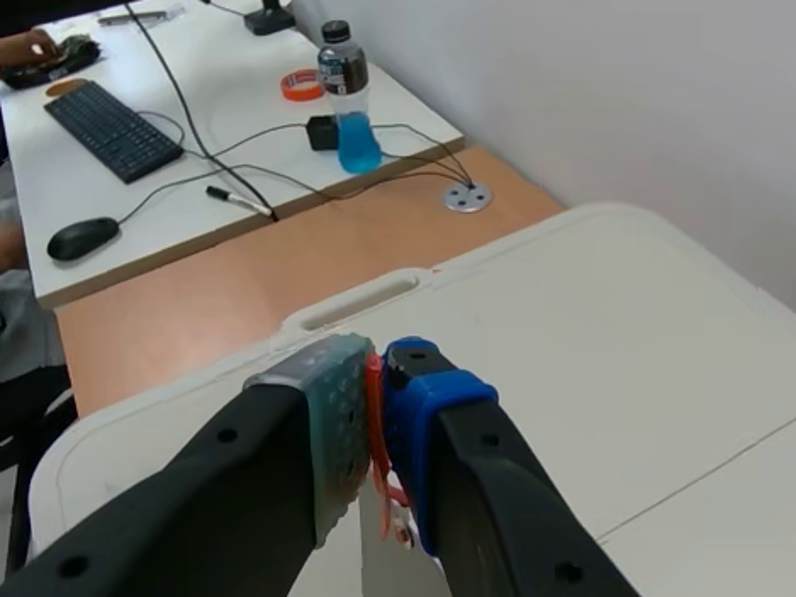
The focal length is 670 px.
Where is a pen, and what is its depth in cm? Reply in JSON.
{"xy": [219, 194], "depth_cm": 103.6}
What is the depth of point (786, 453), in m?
0.418
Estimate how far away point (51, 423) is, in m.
1.466
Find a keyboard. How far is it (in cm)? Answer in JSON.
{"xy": [129, 146], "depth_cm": 114.9}
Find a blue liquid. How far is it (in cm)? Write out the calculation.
Location: (358, 148)
Opposite edges: (359, 112), (359, 173)
Apparent size = 173 - 112 = 61 px
Real size ≈ 9.3 cm
Depth = focal length · real size / apparent size = 670 · 9.3 / 61 = 102.1 cm
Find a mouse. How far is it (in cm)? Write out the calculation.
Location: (84, 236)
Opposite edges: (50, 254), (115, 221)
Apparent size = √((115 - 50)² + (254 - 221)²) = 73 px
Real size ≈ 10.2 cm
Depth = focal length · real size / apparent size = 670 · 10.2 / 73 = 93.6 cm
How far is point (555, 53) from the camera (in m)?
0.833
